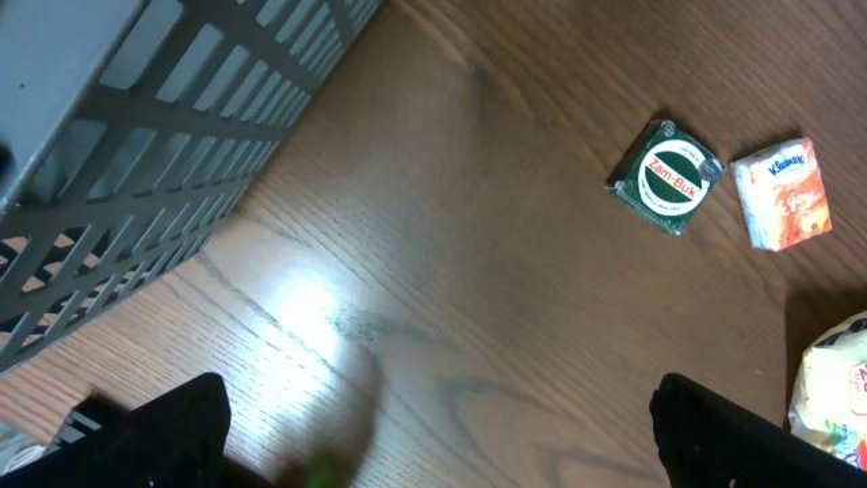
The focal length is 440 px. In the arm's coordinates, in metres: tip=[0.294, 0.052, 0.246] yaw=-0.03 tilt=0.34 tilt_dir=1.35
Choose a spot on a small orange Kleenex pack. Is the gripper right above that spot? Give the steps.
Small orange Kleenex pack: at (778, 175)
Spot straight below the gripper: (413, 247)
Offset right in the image ≈ 0.268 m
Offset up in the image ≈ 0.059 m
Image right, in the arm's axes = (cos(yaw), sin(yaw)) = (cos(-0.03), sin(-0.03)) = (1.000, -0.030)
Image up, in the arm's axes = (-sin(yaw), cos(yaw)) = (0.030, 1.000)
Move = offset right × image right + offset up × image up = 0.268 × (1.000, -0.030) + 0.059 × (0.030, 1.000) = (0.270, 0.051) m
Goal = tip + move = (0.294, 0.052) + (0.270, 0.051) = (0.564, 0.103) m
Distance to move = √(0.270² + 0.051²) = 0.275 m
Lined up (within 0.02 m)? 0.275 ≥ 0.02, so no
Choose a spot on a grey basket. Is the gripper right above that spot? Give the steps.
Grey basket: at (140, 153)
Spot straight below the gripper: (413, 247)
Offset right in the image ≈ -0.092 m
Offset up in the image ≈ 0.056 m
Image right, in the arm's axes = (cos(yaw), sin(yaw)) = (cos(-0.03), sin(-0.03)) = (1.000, -0.030)
Image up, in the arm's axes = (-sin(yaw), cos(yaw)) = (0.030, 1.000)
Move = offset right × image right + offset up × image up = -0.092 × (1.000, -0.030) + 0.056 × (0.030, 1.000) = (-0.090, 0.059) m
Goal = tip + move = (0.294, 0.052) + (-0.090, 0.059) = (0.204, 0.111) m
Distance to move = √((-0.090)² + 0.059²) = 0.108 m
Lined up (within 0.02 m)? 0.108 ≥ 0.02, so no
